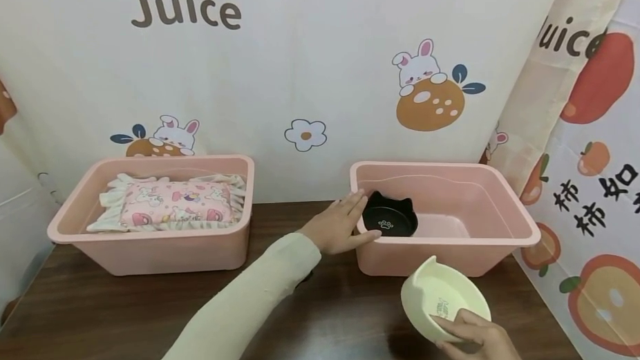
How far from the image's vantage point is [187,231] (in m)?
0.573

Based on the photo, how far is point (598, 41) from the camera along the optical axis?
459mm

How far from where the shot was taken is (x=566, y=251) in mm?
570

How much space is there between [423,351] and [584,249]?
0.324 metres

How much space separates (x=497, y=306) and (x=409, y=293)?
0.942 ft

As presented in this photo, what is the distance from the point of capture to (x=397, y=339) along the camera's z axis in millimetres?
572

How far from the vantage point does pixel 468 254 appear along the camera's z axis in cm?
59.8

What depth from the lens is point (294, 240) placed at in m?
0.430

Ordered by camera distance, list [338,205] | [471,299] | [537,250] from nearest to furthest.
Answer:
[471,299]
[338,205]
[537,250]

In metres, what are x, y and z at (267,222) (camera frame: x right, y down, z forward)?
(-0.140, 0.124, 0.854)

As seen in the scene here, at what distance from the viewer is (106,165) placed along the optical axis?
633 mm

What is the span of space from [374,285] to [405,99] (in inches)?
16.23

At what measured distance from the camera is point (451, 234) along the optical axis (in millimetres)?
763

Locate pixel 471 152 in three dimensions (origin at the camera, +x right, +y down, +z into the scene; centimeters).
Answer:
(34.6, -6.9, 73.4)

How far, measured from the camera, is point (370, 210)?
2.508 ft

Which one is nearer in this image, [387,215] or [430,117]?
[430,117]

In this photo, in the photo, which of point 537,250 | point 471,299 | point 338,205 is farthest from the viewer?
point 537,250

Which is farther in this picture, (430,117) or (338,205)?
(430,117)

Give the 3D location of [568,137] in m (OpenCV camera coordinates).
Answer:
(0.415, -0.078, 0.535)

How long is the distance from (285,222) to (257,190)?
0.165m

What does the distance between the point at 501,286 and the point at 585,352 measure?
162mm

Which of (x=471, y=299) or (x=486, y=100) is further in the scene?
(x=486, y=100)

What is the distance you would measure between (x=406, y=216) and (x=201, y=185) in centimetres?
44.0
